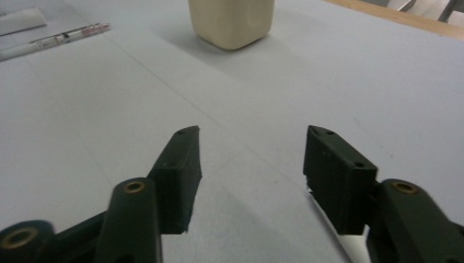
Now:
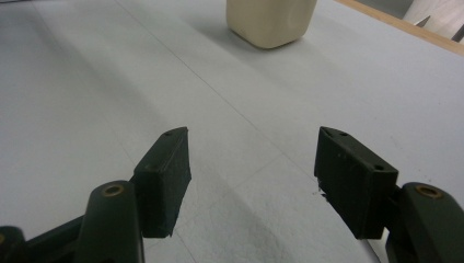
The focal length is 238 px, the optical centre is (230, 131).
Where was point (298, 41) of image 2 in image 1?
[264, 38]
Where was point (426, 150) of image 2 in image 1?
[391, 128]
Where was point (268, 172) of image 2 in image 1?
[232, 167]
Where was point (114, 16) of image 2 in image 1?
[87, 39]
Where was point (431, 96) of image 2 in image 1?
[397, 75]
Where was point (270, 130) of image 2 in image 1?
[235, 127]
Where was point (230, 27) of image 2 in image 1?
[198, 35]
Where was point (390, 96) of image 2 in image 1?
[356, 80]
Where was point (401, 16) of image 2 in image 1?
[386, 1]
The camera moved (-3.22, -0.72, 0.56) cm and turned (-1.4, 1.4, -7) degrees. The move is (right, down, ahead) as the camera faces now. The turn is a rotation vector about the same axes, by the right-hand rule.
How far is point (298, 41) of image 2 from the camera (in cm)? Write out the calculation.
Match in image 1: (264, 38)
Lens distortion: small
Corrected for the turn = (264, 38) rotated by (1.4, -1.4, 7) degrees = (270, 36)
Parallax in x = 270 − 298 = -28 px
Pixels from centre = 270 − 230 = 40 px
Depth = (focal length × move right − pixels from centre × move ahead) / parallax = (238 × (-3.22) − 40 × 0.56) / (-28) = (-766.36 − 22.4) / (-28) = -788.76 / (-28) = 28.2 cm
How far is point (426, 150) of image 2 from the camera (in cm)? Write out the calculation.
Match in image 1: (391, 128)
Lens distortion: small
Corrected for the turn = (391, 128) rotated by (1.4, -1.4, 7) degrees = (382, 141)
Parallax in x = 382 − 426 = -44 px
Pixels from centre = 382 − 230 = 152 px
Depth = (focal length × move right − pixels from centre × move ahead) / parallax = (238 × (-3.22) − 152 × 0.56) / (-44) = (-766.36 − 85.12) / (-44) = -851.48 / (-44) = 19.4 cm
